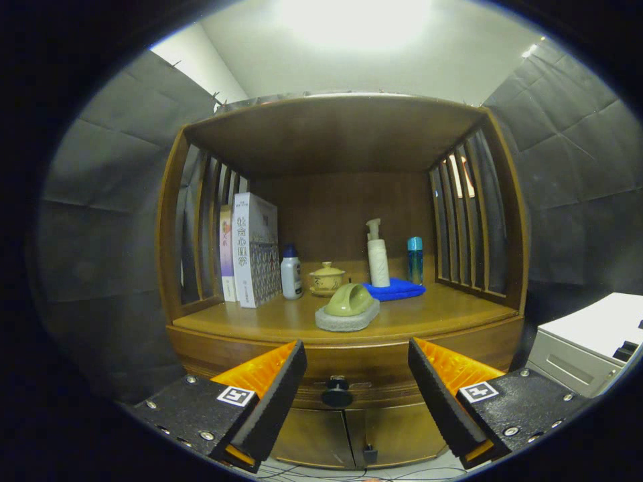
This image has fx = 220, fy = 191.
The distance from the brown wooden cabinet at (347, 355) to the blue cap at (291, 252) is twenty-nine centimetres.
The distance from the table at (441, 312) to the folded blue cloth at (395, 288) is fourteen centimetres.
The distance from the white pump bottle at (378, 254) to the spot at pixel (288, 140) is thirty-five centimetres.
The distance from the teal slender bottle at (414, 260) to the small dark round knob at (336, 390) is thirty-eight centimetres.
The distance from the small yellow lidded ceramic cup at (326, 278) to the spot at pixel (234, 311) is twenty-one centimetres.
